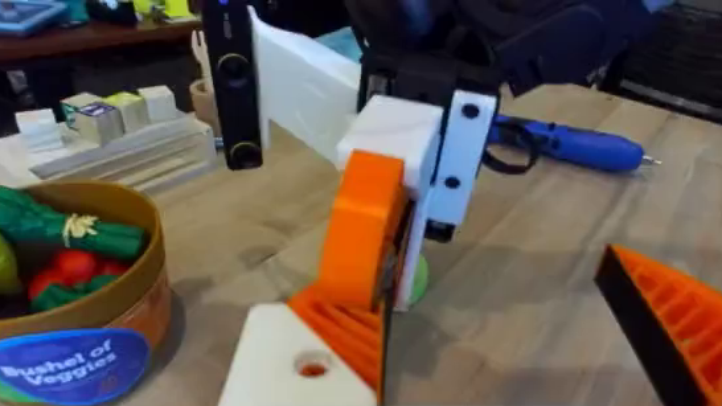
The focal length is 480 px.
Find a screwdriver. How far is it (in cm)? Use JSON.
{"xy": [602, 151], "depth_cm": 60.4}
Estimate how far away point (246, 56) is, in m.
0.295
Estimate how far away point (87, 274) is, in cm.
31.8
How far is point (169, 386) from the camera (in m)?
0.327
